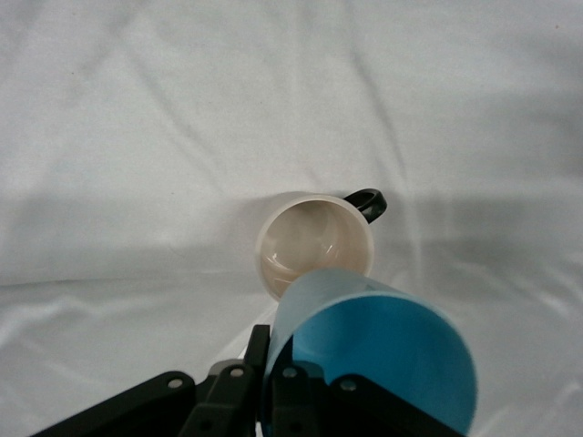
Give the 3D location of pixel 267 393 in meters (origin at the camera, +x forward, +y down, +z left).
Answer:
(0.117, 0.057, 0.009)

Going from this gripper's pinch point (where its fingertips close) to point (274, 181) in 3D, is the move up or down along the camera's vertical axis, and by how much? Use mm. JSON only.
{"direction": "up", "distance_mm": 102}

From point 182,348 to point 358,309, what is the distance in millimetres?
235

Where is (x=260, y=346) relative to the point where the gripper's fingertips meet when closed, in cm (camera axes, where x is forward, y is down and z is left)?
(-2.4, -1.3, 0.3)

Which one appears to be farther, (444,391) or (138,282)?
(138,282)

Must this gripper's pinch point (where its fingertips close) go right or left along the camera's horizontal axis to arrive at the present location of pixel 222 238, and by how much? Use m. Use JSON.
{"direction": "left", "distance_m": 0.060}

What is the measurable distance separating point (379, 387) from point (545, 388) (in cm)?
47.0

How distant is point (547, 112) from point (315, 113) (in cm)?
25.9

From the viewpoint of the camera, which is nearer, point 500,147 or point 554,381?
point 500,147

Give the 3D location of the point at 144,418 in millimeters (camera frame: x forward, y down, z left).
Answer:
(96, 54, 41)

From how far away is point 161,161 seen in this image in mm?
326

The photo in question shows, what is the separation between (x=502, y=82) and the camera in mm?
368

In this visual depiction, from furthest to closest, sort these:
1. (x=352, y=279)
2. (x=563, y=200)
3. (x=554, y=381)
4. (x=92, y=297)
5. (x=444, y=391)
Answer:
(x=554, y=381)
(x=563, y=200)
(x=92, y=297)
(x=352, y=279)
(x=444, y=391)

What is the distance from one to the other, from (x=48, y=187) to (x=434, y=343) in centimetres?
33.5

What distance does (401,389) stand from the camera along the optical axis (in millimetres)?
163

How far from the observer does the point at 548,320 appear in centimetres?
42.6

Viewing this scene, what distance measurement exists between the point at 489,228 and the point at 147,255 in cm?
36.5

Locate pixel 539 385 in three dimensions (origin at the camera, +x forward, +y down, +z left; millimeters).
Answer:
(441, 206, -309)

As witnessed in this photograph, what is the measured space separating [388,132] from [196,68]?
194 millimetres

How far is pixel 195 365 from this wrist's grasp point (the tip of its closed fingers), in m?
0.236

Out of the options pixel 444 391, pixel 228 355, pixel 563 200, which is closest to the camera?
pixel 444 391

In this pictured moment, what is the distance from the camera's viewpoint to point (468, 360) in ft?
0.432

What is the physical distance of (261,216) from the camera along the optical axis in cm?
34.9

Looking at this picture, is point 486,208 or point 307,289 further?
point 486,208

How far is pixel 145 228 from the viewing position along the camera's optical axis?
1.095 ft

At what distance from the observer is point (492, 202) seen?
0.388 metres

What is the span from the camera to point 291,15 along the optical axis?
0.324 m
